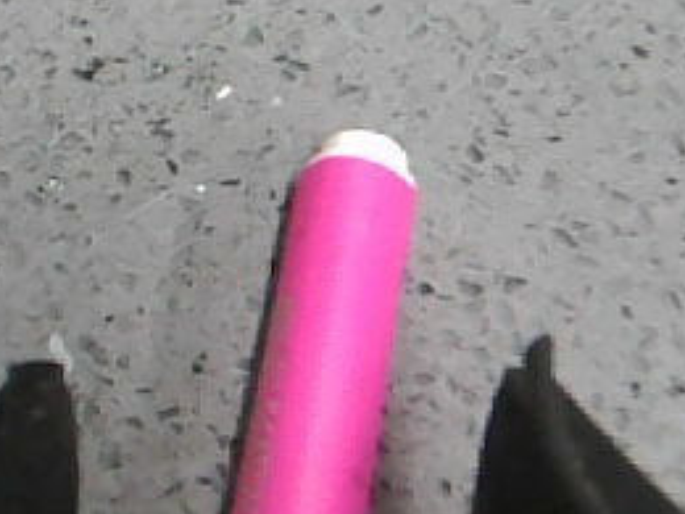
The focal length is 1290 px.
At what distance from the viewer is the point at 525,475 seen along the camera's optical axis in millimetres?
100

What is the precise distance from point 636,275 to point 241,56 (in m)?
0.063

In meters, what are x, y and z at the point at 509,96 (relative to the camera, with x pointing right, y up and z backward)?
(0.024, 0.023, -0.186)

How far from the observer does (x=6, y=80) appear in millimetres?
186

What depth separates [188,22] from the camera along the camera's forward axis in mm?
190

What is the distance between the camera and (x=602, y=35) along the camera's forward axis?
0.190 m

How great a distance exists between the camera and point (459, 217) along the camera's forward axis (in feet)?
0.588

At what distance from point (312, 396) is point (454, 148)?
45 millimetres

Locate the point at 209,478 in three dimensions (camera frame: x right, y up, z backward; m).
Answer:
(-0.017, -0.027, -0.166)

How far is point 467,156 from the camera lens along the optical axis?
0.183 m

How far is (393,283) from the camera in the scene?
0.542 ft

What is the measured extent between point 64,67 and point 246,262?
4.1cm

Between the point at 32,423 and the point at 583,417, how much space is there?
0.142 ft

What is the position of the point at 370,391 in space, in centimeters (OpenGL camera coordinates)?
(0.3, -1.6, -15.9)

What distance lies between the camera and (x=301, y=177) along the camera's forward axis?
0.563ft

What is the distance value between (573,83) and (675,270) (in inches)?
1.20

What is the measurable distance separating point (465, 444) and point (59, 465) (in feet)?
0.247

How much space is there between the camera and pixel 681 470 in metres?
0.167
